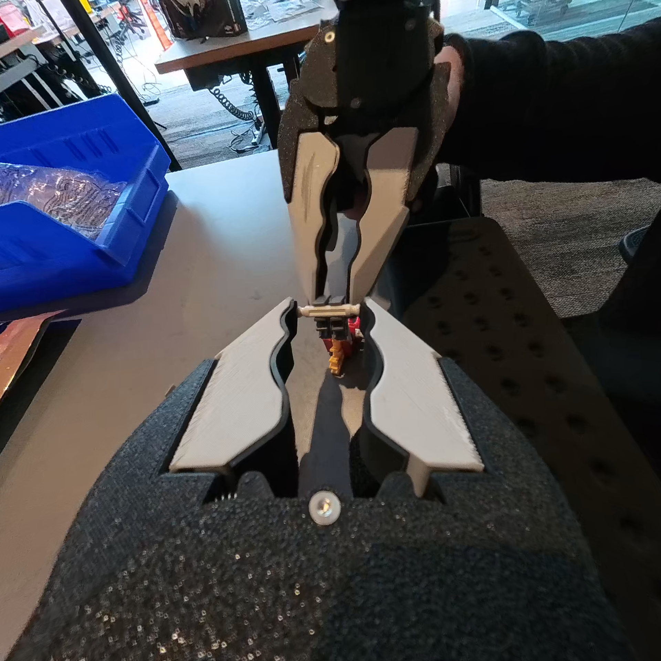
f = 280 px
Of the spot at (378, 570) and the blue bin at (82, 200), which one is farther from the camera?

blue bin at (82, 200)

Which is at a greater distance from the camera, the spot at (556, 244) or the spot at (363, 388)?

spot at (556, 244)

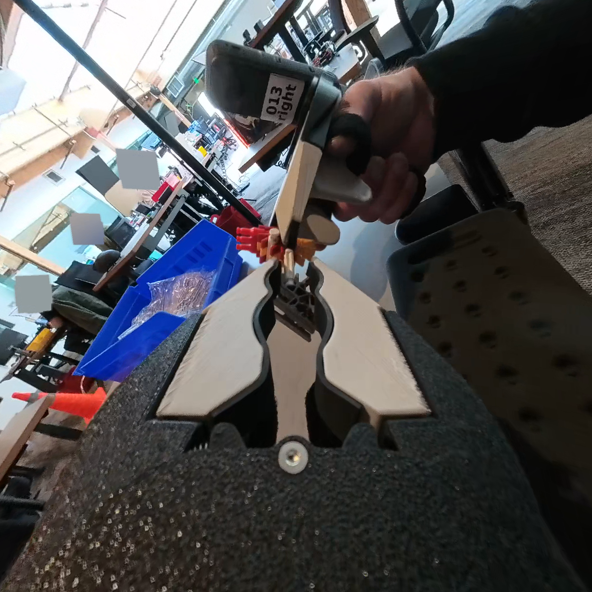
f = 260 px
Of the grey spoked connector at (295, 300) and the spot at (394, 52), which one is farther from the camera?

spot at (394, 52)

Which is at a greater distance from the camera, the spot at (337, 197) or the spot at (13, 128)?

spot at (13, 128)

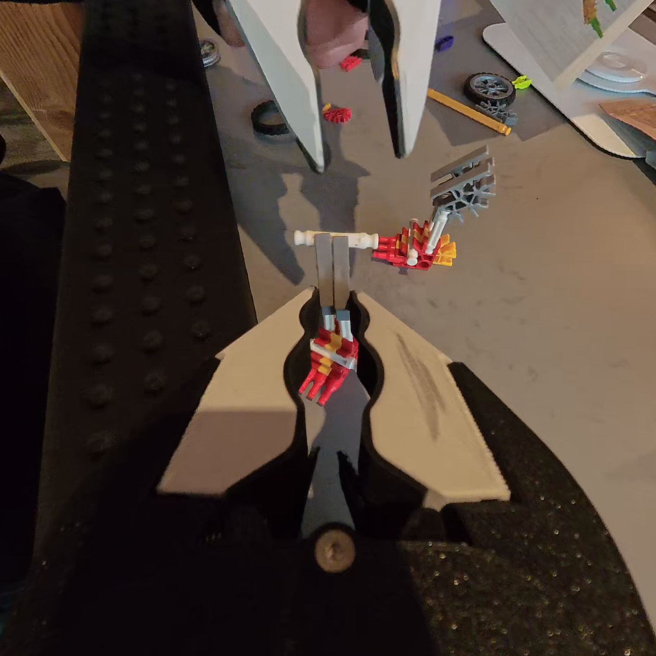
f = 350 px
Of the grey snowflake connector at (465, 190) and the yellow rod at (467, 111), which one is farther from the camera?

yellow rod

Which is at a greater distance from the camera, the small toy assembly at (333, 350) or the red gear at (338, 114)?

red gear

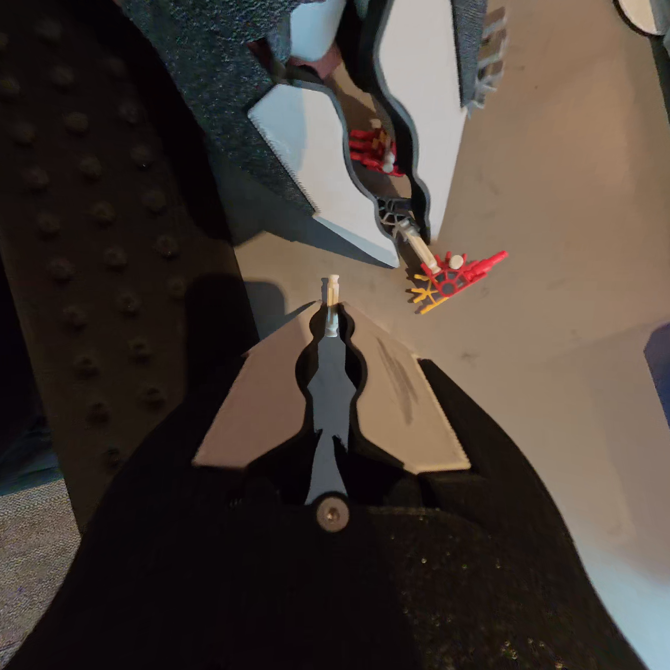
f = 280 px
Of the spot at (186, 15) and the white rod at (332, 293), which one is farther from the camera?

white rod at (332, 293)

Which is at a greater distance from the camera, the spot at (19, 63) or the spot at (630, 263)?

spot at (630, 263)

